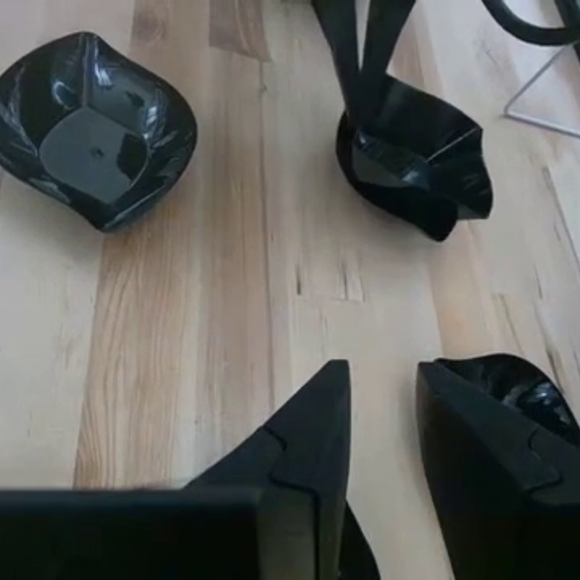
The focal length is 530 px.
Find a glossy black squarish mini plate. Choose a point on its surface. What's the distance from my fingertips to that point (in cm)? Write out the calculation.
Where the fingertips would meet: pixel (384, 381), depth ≈ 10.9 cm
Glossy black squarish mini plate: pixel (87, 126), depth ≈ 24.4 cm
Ahead = object depth - fingertip depth = 24.4 - 10.9 = 13.5 cm
Right of the fingertips ≈ -12.5 cm
Down from the fingertips ≈ -9.6 cm
Distance = sqrt(ahead^2 + right^2 + down^2) = sqrt(13.5^2 + (-12.5)^2 + (-9.6)^2) = 20.8 cm
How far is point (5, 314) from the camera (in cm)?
20.8
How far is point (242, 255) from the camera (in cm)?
26.4
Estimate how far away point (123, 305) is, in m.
0.229
